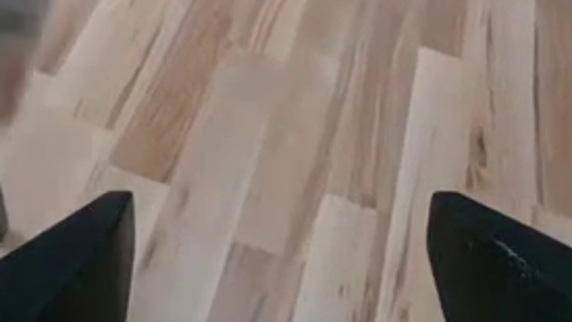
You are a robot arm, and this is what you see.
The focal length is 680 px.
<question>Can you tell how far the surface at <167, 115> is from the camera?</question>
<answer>41.4 cm</answer>
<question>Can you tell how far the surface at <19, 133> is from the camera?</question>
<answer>38.3 cm</answer>
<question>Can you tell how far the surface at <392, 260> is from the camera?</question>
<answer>40.5 cm</answer>
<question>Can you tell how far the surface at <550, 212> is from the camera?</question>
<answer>45.2 cm</answer>
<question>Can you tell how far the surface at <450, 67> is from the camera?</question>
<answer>49.4 cm</answer>
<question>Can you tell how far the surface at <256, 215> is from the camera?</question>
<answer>39.7 cm</answer>
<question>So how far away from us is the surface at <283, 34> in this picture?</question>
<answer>47.1 cm</answer>
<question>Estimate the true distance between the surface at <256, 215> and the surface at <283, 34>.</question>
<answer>14.2 cm</answer>
